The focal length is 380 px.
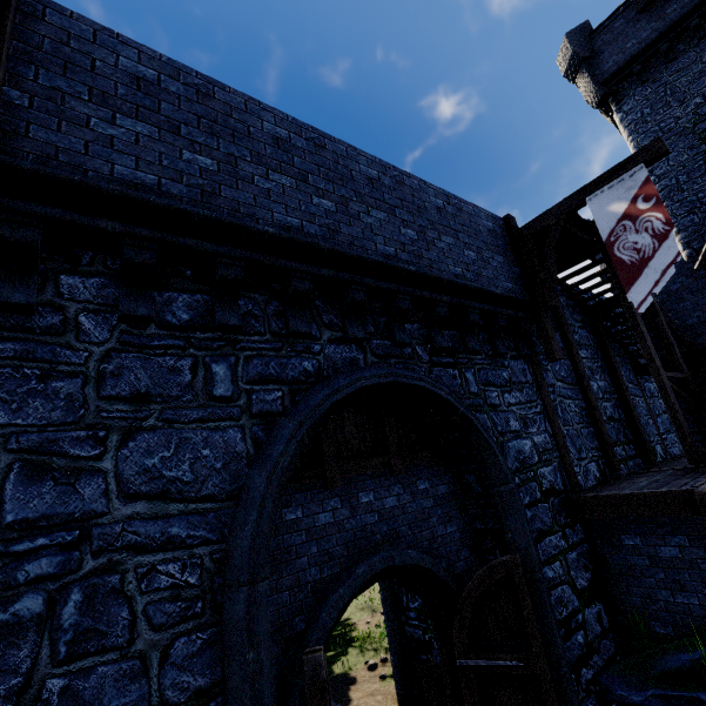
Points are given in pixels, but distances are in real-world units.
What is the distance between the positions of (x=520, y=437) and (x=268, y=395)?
5.59 meters

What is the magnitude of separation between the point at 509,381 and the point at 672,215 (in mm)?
13474

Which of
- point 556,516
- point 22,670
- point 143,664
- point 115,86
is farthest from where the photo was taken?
point 556,516

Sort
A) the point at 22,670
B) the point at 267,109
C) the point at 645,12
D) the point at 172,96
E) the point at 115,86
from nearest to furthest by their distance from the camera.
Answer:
the point at 22,670, the point at 115,86, the point at 172,96, the point at 267,109, the point at 645,12

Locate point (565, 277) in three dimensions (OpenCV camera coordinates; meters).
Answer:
(6.41, -2.27, 11.25)

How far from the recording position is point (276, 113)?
6096mm

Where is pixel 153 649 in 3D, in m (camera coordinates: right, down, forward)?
(-1.77, 2.63, 3.36)

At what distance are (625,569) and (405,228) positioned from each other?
7982mm

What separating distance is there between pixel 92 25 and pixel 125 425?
16.1 feet

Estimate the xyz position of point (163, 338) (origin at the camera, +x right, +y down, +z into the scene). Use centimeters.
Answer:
(-216, -16, 434)

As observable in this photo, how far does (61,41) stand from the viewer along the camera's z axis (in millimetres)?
4356

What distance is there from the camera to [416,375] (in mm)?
6268

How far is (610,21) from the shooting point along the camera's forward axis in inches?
670

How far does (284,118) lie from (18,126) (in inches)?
143

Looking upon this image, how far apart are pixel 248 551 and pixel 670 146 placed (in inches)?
831

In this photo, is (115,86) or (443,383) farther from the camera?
(443,383)

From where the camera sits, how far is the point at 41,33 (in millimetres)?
4248

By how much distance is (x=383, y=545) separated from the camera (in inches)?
242

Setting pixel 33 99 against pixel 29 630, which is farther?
pixel 33 99

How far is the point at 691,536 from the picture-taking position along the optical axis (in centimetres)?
661

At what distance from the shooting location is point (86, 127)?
417 cm

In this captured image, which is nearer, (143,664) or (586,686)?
(143,664)

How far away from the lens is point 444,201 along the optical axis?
27.5 ft
